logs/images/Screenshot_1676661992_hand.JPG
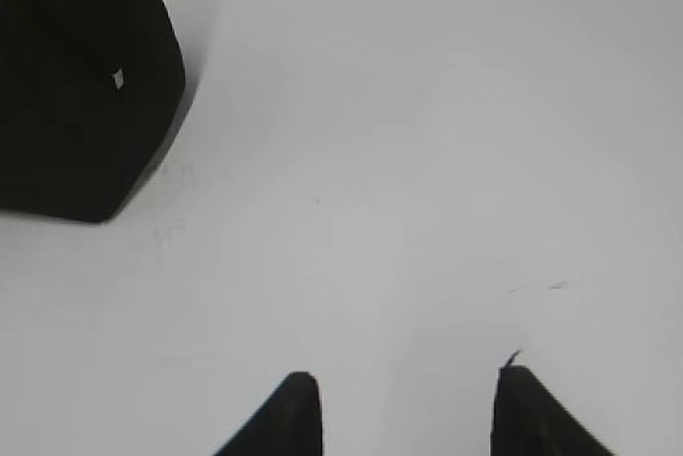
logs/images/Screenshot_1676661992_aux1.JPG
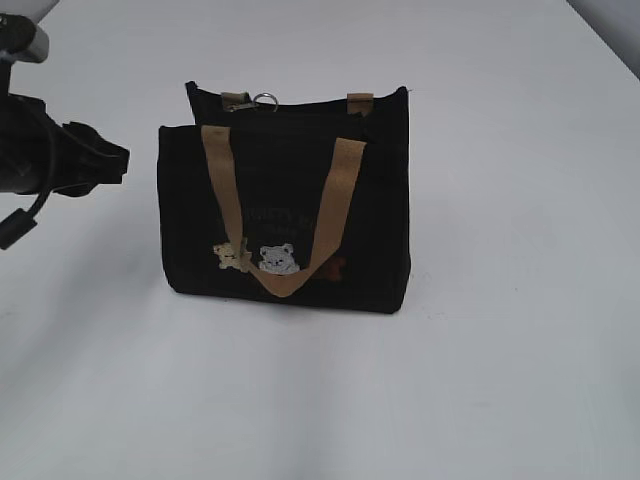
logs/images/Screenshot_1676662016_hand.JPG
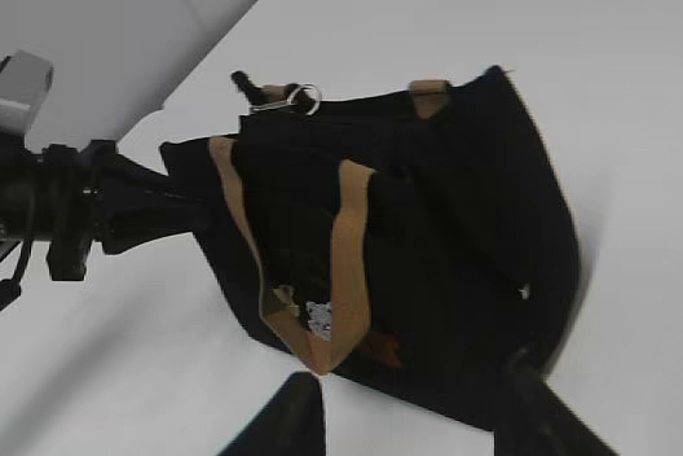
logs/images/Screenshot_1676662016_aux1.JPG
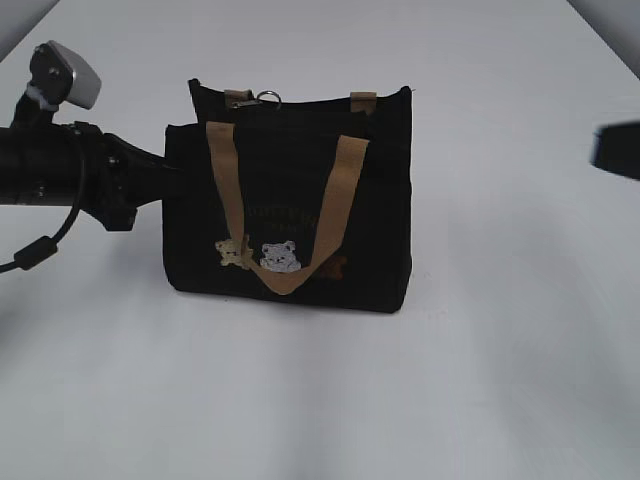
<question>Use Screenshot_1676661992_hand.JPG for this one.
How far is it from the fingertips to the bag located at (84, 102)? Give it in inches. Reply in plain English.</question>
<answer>roughly 13.9 in</answer>
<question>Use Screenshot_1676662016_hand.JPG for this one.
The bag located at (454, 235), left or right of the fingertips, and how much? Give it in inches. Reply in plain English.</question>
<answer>1.2 in right, approximately.</answer>
